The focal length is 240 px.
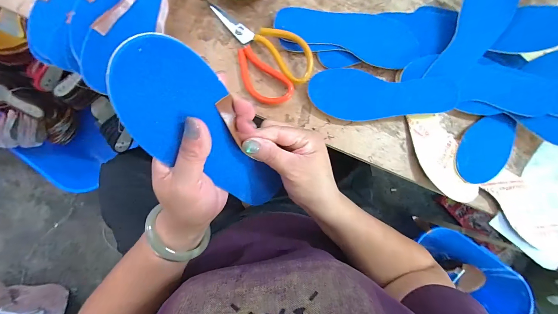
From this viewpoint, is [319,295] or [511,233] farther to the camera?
[511,233]

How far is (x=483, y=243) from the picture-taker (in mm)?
952

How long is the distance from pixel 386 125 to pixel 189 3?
36.0 centimetres

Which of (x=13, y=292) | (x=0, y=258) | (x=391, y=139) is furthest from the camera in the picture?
(x=0, y=258)

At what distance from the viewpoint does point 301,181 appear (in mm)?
241

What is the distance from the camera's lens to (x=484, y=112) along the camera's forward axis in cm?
37.8

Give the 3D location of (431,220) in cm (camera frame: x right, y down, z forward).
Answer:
(67.1, 27.8, 106.1)

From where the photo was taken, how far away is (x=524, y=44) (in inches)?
15.77

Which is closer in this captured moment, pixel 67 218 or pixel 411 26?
pixel 411 26

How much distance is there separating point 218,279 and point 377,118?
12.29 inches

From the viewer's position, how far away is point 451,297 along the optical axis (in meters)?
0.268

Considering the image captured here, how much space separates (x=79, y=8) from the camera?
0.282 meters

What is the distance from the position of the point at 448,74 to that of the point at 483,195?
193mm

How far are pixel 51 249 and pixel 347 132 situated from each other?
4.192 feet

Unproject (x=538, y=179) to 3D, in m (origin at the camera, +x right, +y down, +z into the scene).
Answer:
(0.409, 0.036, 0.381)

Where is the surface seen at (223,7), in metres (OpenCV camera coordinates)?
(-0.085, -0.232, 0.374)

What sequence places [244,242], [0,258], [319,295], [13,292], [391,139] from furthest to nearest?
[0,258]
[13,292]
[391,139]
[244,242]
[319,295]

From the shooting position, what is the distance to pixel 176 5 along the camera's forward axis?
0.371 m

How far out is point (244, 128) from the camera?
20.7 centimetres

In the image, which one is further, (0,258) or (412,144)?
(0,258)

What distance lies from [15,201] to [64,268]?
33.6 centimetres

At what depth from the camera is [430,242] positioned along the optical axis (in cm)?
105.7

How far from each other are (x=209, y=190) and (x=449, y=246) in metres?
1.157
